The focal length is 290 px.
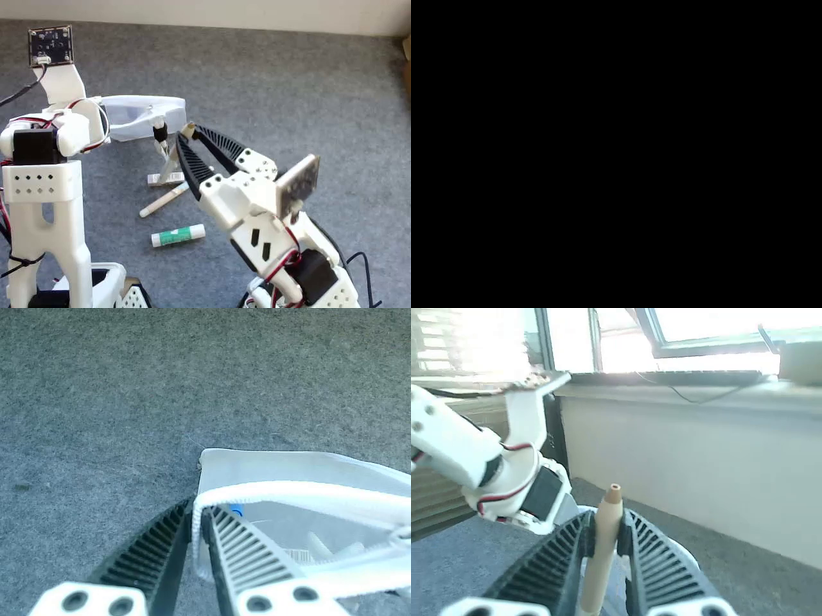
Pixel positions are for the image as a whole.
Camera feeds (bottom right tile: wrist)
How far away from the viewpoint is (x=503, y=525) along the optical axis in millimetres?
619

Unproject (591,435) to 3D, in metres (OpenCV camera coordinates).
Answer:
(-0.082, -0.068, 0.726)

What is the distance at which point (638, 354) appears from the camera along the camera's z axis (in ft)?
3.990

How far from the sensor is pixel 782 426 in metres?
0.416

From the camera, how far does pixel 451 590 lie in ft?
1.463

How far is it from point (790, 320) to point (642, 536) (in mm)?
799

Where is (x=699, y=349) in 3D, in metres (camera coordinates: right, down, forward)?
(0.228, -0.344, 0.883)

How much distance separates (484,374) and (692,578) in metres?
0.733

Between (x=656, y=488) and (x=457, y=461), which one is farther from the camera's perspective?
(x=656, y=488)

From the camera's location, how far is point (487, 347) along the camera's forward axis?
0.679 meters

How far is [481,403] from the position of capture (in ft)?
2.253

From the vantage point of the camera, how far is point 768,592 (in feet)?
1.356

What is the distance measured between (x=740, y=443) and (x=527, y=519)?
388 mm

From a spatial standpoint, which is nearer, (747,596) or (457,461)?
(457,461)

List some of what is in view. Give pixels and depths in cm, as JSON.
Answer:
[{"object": "beige pen", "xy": [602, 539], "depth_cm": 12.1}]

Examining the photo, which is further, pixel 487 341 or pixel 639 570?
pixel 487 341

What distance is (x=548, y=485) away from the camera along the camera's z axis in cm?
19.1

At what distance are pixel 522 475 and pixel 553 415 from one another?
0.619m
